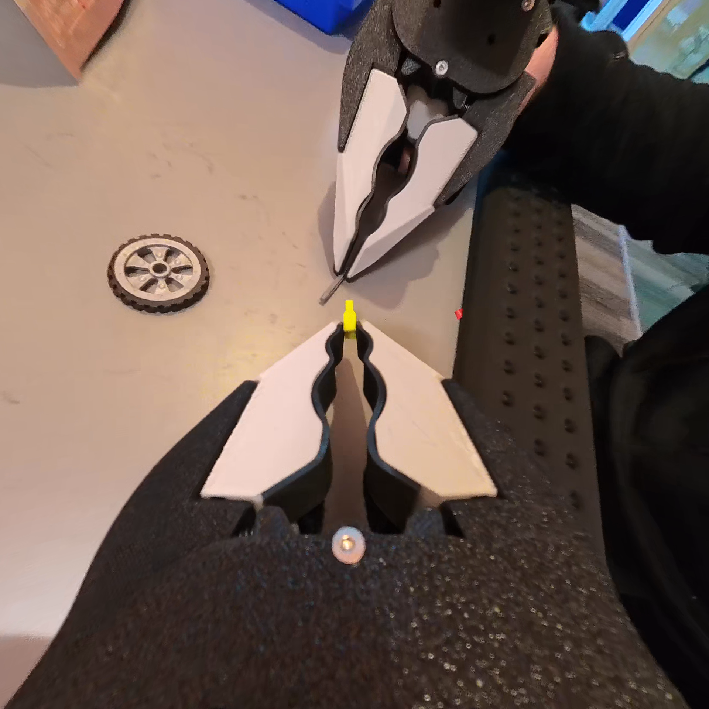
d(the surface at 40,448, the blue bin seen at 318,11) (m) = 0.412
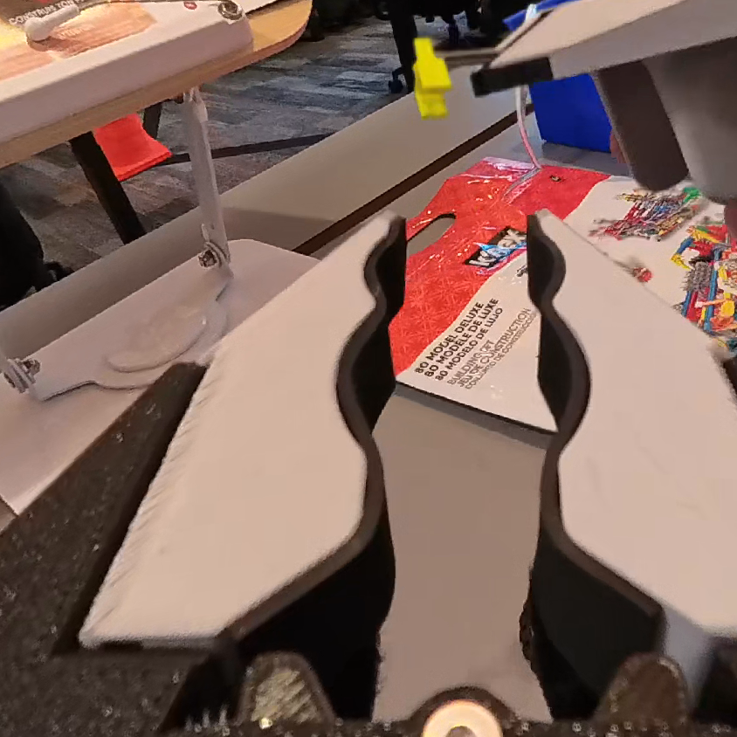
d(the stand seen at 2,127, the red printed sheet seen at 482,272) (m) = 0.250
